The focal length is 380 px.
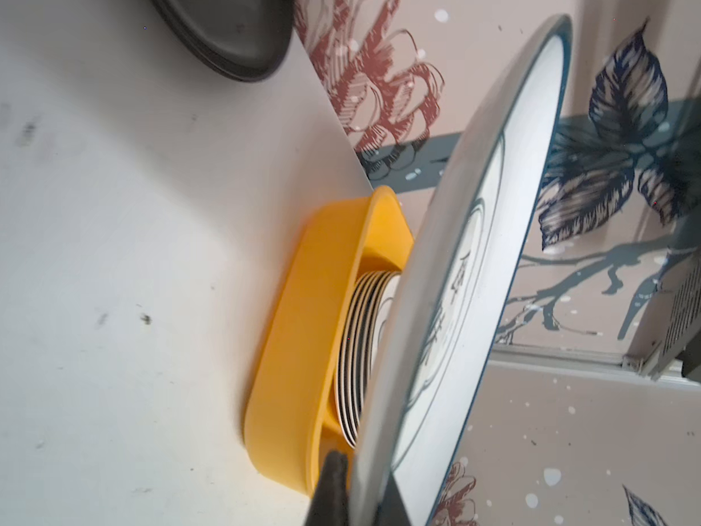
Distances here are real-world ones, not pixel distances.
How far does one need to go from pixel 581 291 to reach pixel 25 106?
74.1 cm

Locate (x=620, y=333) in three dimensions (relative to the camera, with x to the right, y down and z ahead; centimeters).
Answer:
(52.4, 12.6, 74.9)

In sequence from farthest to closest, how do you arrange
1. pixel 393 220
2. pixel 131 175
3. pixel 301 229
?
pixel 393 220 > pixel 301 229 > pixel 131 175

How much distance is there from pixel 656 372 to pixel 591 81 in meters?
0.651

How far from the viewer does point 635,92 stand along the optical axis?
1.130ft

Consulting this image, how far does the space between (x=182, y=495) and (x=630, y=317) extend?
758mm

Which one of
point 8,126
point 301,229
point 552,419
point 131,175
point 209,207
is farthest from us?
point 552,419

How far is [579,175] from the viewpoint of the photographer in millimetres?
444

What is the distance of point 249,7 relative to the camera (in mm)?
269

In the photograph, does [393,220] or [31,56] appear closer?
[31,56]

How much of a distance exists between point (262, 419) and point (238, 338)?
0.177 feet

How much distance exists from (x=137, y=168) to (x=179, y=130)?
0.038 metres

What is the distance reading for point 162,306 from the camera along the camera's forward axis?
220 mm

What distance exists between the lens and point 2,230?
0.497 feet

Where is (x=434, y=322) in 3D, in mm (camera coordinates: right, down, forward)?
(16, 10, 74)

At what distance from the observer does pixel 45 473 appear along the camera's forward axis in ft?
0.559

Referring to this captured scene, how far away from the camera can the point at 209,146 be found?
247mm

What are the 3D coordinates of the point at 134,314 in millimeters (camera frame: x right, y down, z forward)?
(-114, 25, 204)

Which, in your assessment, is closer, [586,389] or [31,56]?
[31,56]

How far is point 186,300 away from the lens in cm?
23.5

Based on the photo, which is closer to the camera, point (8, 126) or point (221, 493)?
point (8, 126)

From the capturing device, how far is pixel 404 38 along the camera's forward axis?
0.342 m

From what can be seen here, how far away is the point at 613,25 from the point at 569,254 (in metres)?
0.345
